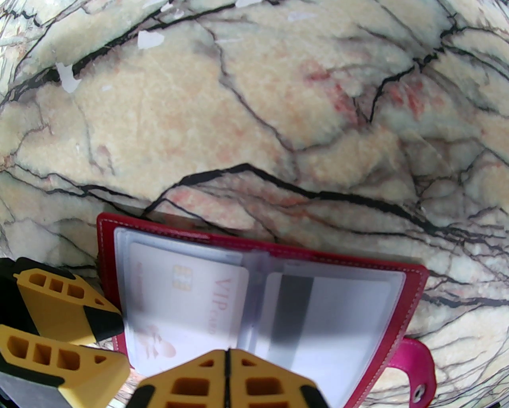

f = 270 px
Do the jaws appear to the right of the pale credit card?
yes
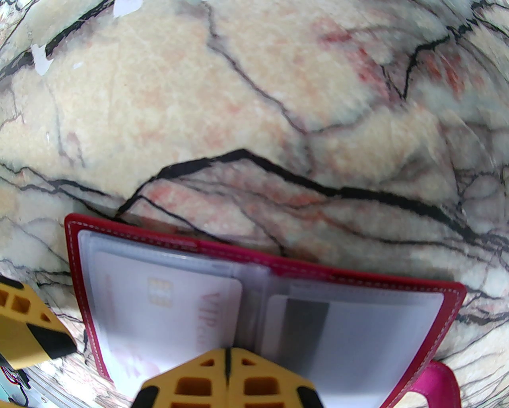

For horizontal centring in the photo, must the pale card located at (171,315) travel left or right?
right
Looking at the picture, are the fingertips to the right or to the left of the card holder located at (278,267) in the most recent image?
left
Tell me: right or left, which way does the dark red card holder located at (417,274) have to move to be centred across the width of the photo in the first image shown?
left
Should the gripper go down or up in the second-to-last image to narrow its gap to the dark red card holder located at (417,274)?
up
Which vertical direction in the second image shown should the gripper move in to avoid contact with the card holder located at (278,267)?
down
